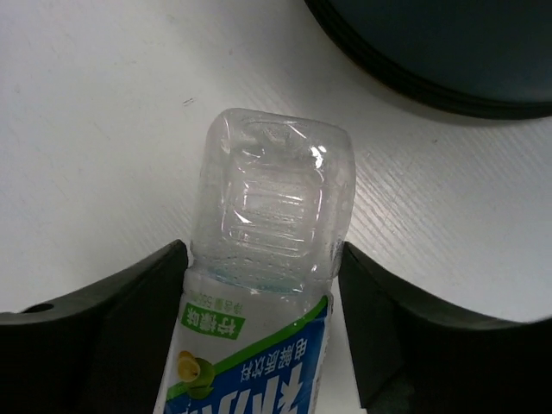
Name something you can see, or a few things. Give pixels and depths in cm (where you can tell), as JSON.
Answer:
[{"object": "clear bottle", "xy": [272, 198]}, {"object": "bin", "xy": [449, 43], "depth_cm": 13.2}]

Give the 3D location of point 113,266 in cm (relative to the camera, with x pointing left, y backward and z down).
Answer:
(9.0, -18.6, 3.0)

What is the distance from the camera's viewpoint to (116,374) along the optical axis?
8.2cm

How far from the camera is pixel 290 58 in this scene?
0.186 m

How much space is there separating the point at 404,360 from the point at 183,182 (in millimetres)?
149

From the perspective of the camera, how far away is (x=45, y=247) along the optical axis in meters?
0.187

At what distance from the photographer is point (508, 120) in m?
0.173

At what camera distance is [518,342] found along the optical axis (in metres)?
0.040

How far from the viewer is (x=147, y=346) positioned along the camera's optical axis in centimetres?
10.1

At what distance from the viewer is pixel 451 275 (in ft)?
0.599

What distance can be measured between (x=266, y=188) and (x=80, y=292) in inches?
4.24

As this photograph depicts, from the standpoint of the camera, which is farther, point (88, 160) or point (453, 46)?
point (88, 160)

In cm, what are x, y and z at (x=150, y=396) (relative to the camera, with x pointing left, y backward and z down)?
(3.9, -10.4, 5.7)

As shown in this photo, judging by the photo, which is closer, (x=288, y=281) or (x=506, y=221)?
(x=288, y=281)

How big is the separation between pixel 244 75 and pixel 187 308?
0.128 m

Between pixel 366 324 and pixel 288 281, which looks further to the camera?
pixel 288 281

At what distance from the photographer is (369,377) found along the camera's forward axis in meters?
0.092

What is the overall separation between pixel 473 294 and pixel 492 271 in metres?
0.017
